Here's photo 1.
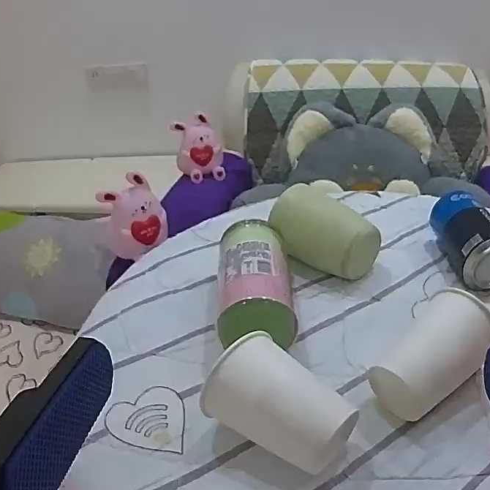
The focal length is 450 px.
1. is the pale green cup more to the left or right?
right
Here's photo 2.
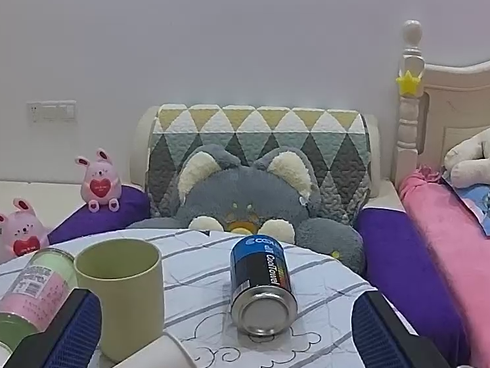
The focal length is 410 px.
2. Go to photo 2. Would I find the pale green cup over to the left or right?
left
